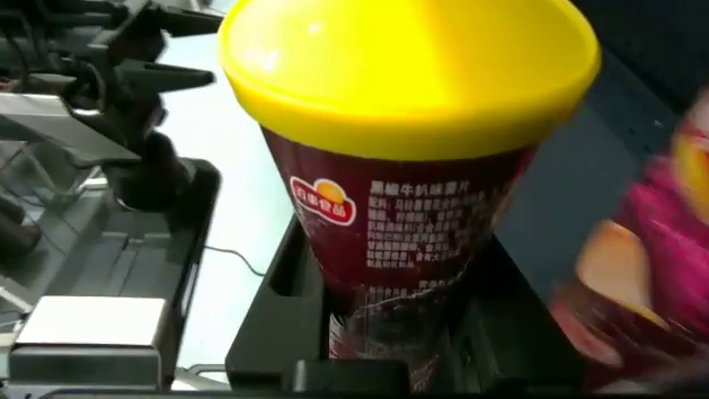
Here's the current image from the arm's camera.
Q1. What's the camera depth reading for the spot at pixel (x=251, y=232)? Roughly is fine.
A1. 1416 mm.

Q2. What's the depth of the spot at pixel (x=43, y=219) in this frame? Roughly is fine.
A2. 1354 mm.

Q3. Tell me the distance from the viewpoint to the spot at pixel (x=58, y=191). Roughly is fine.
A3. 1408 mm.

